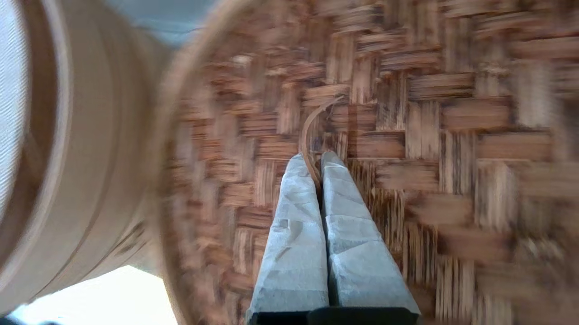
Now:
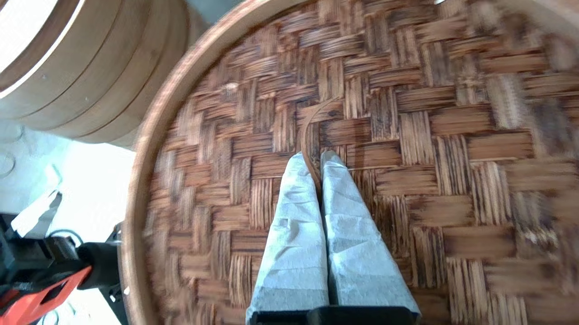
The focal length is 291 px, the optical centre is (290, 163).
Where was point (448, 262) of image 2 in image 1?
moved
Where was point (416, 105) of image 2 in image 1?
moved
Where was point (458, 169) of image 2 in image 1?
moved
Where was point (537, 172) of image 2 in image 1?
moved
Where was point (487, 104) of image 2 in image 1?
moved
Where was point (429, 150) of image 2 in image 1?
moved
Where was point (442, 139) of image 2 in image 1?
moved
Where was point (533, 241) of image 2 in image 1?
moved
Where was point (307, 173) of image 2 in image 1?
moved
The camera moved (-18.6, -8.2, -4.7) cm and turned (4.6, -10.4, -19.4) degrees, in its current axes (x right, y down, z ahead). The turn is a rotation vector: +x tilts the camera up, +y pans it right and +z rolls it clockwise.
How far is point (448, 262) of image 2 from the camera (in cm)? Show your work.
Same point in image 1: it moved, so can't triangulate
Depth by eye ≈ 11.0 cm
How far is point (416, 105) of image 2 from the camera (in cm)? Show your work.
Same point in image 1: it moved, so can't triangulate
Depth by eye ≈ 12.9 cm
